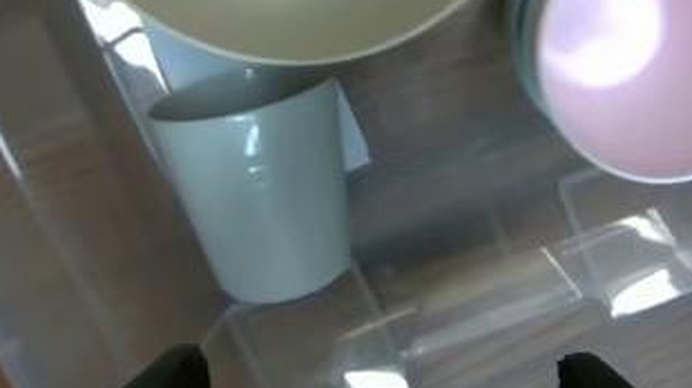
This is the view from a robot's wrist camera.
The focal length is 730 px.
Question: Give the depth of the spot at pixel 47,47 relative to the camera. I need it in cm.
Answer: 33.3 cm

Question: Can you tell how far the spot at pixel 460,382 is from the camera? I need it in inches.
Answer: 14.7 in

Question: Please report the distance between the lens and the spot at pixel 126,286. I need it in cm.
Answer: 29.7 cm

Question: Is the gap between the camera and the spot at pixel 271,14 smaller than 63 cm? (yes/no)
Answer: yes

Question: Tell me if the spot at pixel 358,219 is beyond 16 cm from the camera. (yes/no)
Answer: yes

